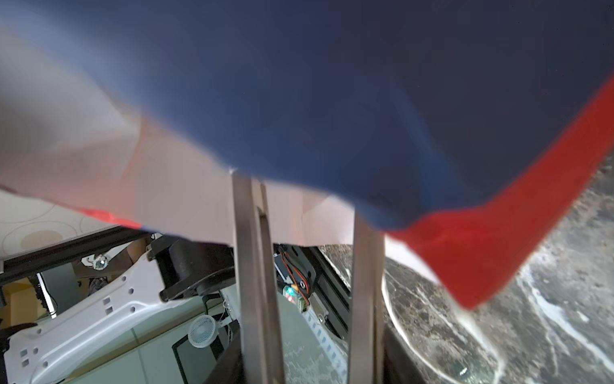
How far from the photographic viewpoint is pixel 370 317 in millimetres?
73

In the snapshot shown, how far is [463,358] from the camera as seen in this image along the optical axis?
206 mm

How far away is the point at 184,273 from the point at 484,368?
292 millimetres

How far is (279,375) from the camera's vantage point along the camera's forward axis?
0.078m

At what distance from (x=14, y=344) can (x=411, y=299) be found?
1.427ft

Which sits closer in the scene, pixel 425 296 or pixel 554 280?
pixel 554 280

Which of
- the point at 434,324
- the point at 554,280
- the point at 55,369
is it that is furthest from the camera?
the point at 55,369

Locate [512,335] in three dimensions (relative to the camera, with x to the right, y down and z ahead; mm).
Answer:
(132, 86, 172)

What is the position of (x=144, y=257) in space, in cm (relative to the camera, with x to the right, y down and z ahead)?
(-18.9, 7.1, 32.4)

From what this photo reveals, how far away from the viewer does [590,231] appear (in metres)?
0.128

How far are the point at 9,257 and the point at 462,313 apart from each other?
0.749 metres

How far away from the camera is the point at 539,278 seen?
0.151 metres

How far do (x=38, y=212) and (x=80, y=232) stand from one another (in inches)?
3.37

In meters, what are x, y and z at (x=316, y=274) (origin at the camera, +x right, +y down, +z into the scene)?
(0.012, 0.094, 0.336)

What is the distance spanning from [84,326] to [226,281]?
169mm

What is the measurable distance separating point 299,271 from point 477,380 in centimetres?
21.0

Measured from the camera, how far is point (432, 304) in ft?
0.710

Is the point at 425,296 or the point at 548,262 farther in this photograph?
the point at 425,296

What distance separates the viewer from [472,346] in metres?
0.197

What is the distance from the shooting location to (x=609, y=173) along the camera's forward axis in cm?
11.8

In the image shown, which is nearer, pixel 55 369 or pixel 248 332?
pixel 248 332

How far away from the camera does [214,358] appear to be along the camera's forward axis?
7.592ft

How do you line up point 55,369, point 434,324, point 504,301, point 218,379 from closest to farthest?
point 218,379 < point 504,301 < point 434,324 < point 55,369
